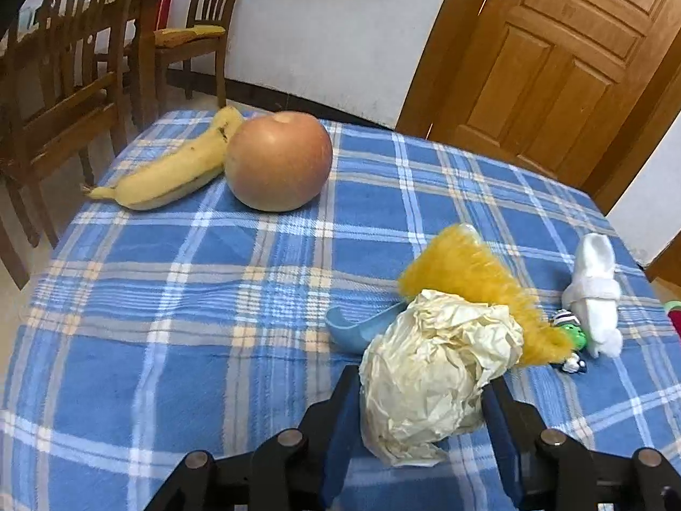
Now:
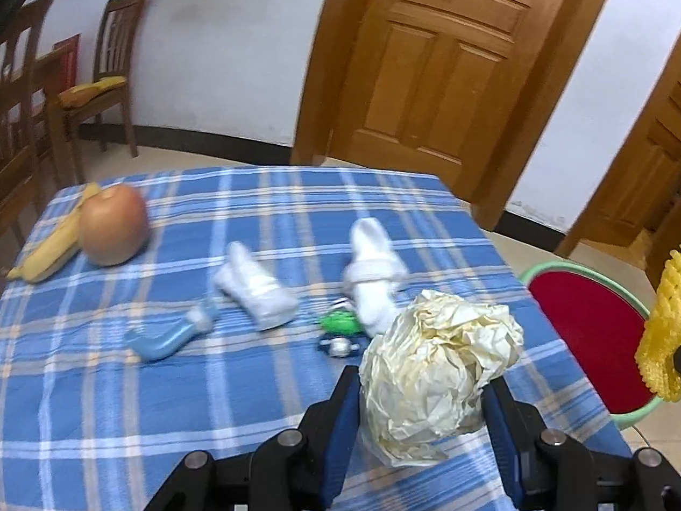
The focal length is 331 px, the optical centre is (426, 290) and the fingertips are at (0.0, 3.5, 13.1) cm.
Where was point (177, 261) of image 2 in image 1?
[365, 226]
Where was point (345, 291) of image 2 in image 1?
[565, 304]
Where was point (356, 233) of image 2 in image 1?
[586, 247]
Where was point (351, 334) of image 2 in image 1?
[579, 350]
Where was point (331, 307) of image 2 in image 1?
[558, 319]
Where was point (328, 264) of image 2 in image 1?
[534, 268]
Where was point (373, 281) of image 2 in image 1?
[604, 300]
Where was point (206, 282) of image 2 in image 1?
[412, 261]
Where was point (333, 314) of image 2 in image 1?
[567, 327]
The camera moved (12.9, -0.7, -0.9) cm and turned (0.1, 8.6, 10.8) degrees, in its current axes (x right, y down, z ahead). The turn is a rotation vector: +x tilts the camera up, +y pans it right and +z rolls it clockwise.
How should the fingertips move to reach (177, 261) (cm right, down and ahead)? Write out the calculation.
Match in image 1: (365, 226)
Lens distortion: too large to triangulate
Depth by eye ≈ 22.2 cm
Right of the camera ≈ -21.1 cm
Down from the camera ≈ -2.5 cm
Offset = (right, down, depth) − fingertips = (-21.1, -2.5, 22.2) − (0.0, 3.5, 13.1) = (-21.1, -6.0, 9.1) cm
Would the fingertips close on that exact spot? no
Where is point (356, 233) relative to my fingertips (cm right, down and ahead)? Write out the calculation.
Match in image 1: (586, 247)
Lens distortion: too large to triangulate
Depth by eye ≈ 24.5 cm
Right of the camera = (x − centre x) × depth ÷ focal length = (356 − 426) × 24.5 ÷ 331 = -5.2 cm
Down from the camera = (y − centre y) × depth ÷ focal length = (233 − 290) × 24.5 ÷ 331 = -4.2 cm
Offset = (right, down, depth) − fingertips = (-5.2, -4.2, 24.5) − (0.0, 3.5, 13.1) = (-5.2, -7.7, 11.4) cm
Would the fingertips close on that exact spot? no
